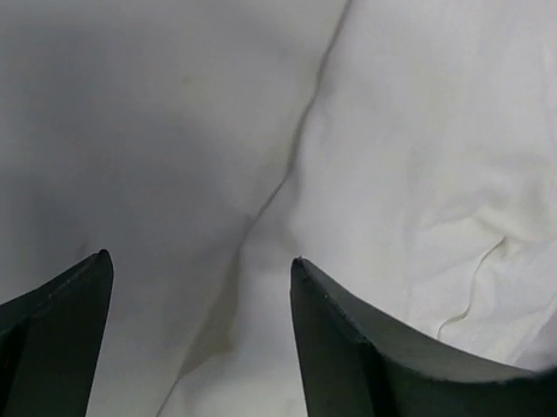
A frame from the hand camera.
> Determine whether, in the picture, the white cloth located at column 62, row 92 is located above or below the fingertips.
above
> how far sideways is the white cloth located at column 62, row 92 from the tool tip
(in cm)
left by 3.9 cm
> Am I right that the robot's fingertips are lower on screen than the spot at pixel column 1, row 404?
no
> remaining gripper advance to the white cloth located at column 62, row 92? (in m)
approximately 0.029 m
